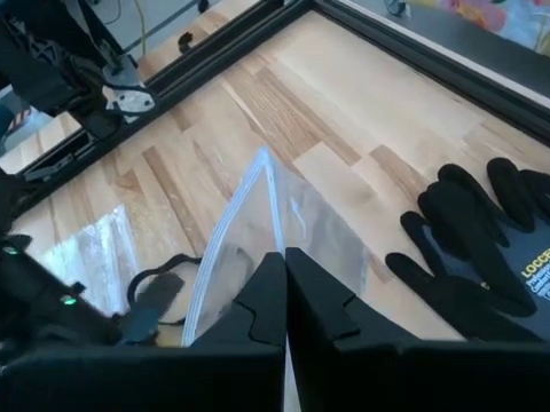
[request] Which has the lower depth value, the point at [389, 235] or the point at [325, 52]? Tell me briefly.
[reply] The point at [389, 235], by the look of it.
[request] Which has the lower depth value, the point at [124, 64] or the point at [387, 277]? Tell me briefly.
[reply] The point at [387, 277], by the look of it.
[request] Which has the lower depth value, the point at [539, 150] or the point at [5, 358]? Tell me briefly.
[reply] The point at [5, 358], by the look of it.
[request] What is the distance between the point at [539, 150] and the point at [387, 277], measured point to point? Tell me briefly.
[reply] Around 18.0 cm.
